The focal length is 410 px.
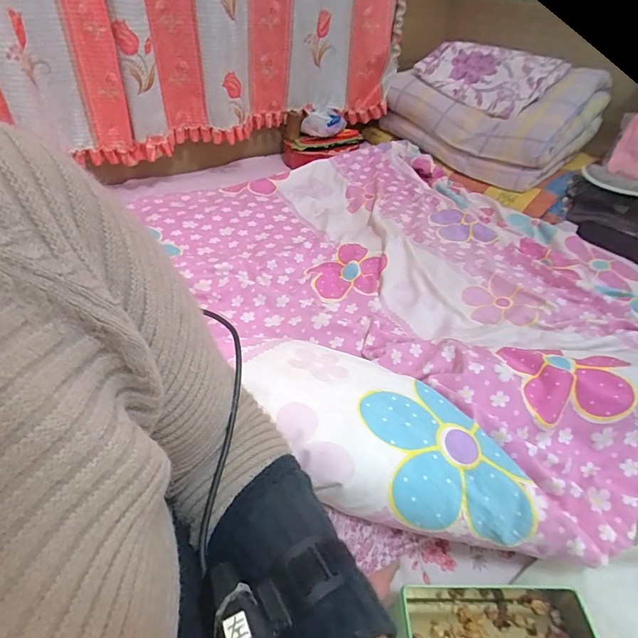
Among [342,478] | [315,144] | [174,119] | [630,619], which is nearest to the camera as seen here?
[342,478]

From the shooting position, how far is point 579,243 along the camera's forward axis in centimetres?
99.9

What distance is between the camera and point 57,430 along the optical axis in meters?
0.142

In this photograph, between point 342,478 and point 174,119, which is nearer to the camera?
point 342,478

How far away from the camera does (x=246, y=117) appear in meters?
1.314

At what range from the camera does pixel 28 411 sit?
136 millimetres

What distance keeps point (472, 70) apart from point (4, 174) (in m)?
1.582

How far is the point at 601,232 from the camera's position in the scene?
117.6 cm

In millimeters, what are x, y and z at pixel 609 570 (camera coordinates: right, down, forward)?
(373, 323, 525)

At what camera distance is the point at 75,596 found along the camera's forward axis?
146 mm

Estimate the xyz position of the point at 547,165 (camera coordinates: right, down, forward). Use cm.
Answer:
(67.5, -45.2, 120.8)

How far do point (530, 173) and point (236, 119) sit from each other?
2.954 feet

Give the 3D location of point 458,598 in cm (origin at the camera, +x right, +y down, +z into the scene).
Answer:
(16.8, 33.5, 49.1)

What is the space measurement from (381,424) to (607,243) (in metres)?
1.075

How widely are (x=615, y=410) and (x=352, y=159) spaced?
1085 millimetres

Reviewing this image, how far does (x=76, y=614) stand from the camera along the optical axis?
0.477 ft

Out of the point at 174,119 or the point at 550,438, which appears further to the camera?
the point at 174,119

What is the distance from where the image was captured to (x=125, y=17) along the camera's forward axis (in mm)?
944

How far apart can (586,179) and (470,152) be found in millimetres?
345

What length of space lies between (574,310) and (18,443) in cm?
95.7

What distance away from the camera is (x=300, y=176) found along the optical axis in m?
1.262

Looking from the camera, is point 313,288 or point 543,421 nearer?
point 543,421

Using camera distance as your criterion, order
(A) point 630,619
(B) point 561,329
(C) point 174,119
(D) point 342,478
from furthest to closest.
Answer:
(C) point 174,119 > (B) point 561,329 > (A) point 630,619 > (D) point 342,478
